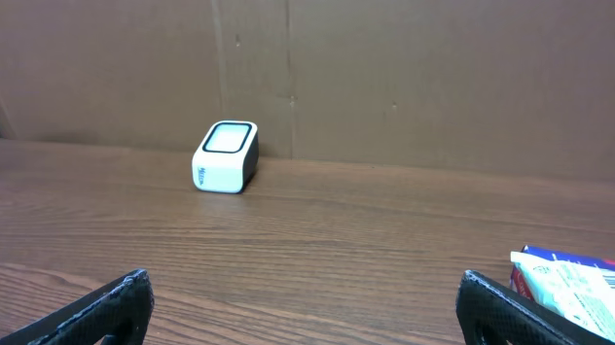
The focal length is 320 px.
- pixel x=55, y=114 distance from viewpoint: 76.6 centimetres.
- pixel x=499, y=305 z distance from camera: 7.5 centimetres.
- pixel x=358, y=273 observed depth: 35.3 centimetres.
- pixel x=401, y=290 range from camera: 33.1 centimetres.
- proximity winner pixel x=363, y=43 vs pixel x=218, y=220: Pixel x=218, y=220.
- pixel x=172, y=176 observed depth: 58.5 centimetres.
